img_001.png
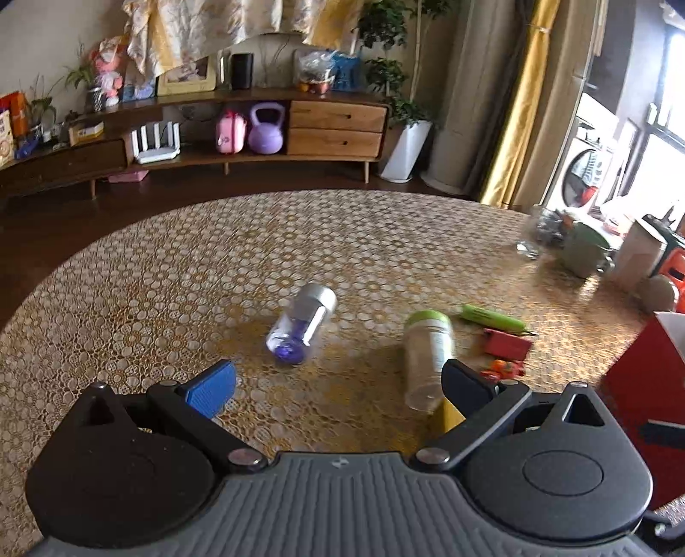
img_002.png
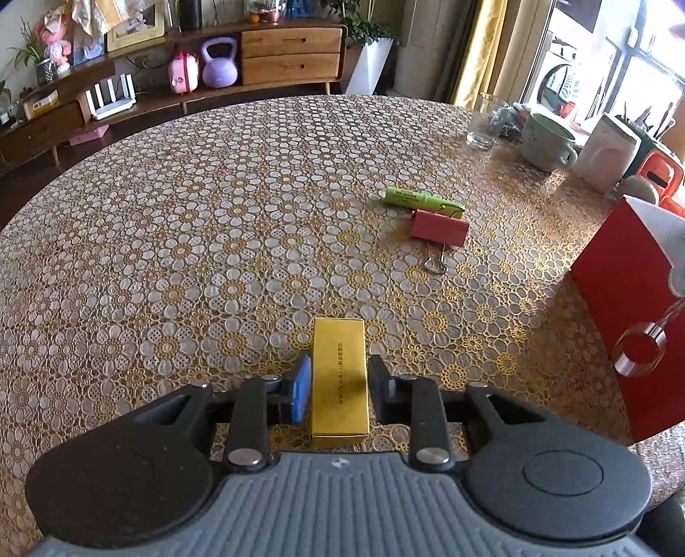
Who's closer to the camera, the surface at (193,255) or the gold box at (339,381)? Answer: the gold box at (339,381)
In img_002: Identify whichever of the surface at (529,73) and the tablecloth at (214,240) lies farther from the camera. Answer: the surface at (529,73)
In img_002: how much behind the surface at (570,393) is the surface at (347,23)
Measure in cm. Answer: about 101.6 centimeters
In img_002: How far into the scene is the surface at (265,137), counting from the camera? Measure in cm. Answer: about 37.2 centimeters
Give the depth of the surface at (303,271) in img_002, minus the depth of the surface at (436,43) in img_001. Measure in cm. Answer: -112.4 centimeters
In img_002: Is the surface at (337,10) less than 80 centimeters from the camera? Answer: no
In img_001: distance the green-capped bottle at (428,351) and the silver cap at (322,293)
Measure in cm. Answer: about 10.5 centimeters
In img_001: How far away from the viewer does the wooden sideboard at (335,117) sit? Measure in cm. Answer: about 144.0 centimeters
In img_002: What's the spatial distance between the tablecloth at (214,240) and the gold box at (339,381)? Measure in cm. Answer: about 17.1 centimeters
